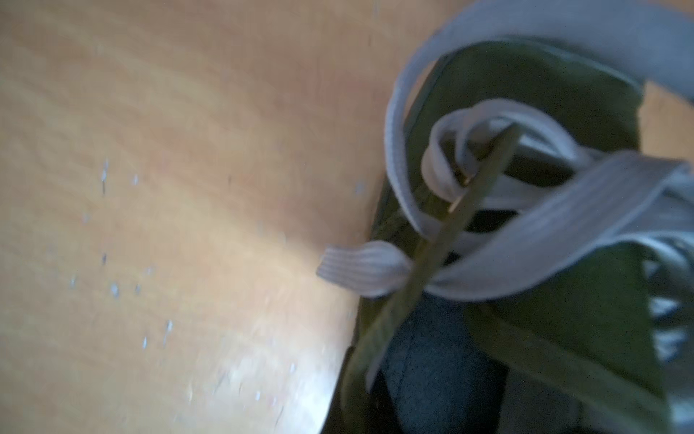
What's the depth of pixel (284, 303) in this frame?
a) 7.1 cm
b) 14.1 cm
b
Depth estimate for pixel (105, 156), please.
a) 24.9 cm
b) 13.9 cm
b
Is pixel (207, 87) nearer than 6.1 cm to the camera or not?
a) No
b) Yes
a
distance from camera to pixel (71, 269)?
a) 14.1 cm
b) 26.0 cm
a
